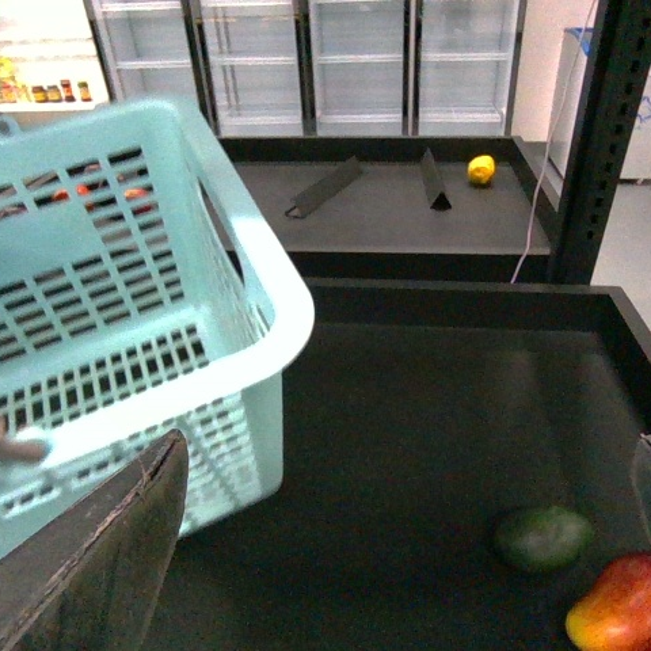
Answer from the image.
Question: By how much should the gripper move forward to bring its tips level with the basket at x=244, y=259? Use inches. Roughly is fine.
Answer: Roughly 7in ahead of the tips.

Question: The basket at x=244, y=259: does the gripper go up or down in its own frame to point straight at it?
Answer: Shift down.

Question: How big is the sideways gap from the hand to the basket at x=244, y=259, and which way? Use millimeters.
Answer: Something like 70mm to the left.

